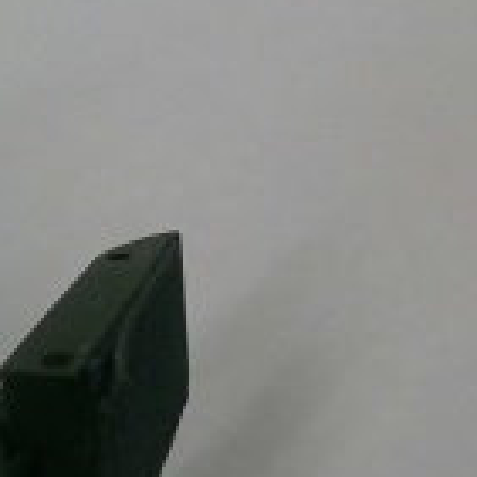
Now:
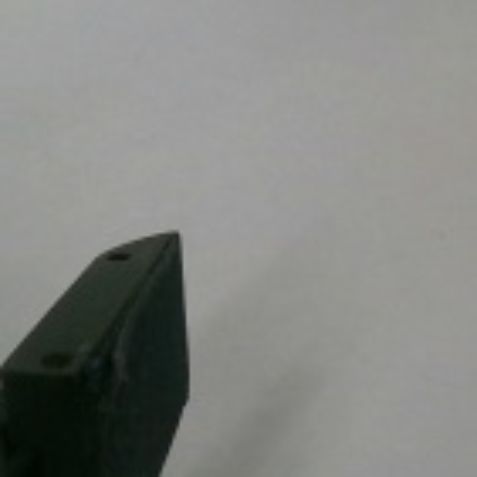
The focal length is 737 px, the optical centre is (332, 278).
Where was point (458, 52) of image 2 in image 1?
[465, 36]
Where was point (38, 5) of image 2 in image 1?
out of view
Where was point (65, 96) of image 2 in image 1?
[64, 83]
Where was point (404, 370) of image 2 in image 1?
[409, 363]
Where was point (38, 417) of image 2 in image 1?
on the gripper
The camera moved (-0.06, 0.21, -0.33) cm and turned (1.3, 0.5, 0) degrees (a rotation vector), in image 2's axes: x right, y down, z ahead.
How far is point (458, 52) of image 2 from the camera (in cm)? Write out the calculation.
Match in image 1: (465, 36)
Lens distortion: small
Without the rotation = (465, 36) rotated by (-1.3, -0.5, 0) degrees = (457, 55)
Shift in y = 55 − 52 = 3 px, too small to triangulate
Estimated depth ≈ 24.8 cm
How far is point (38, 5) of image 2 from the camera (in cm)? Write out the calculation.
Match in image 1: out of view, so can't triangulate
Estimated depth ≈ 20.3 cm
